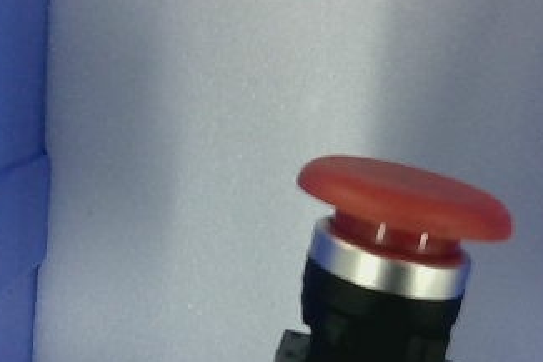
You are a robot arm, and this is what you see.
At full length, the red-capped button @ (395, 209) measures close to 40 mm.
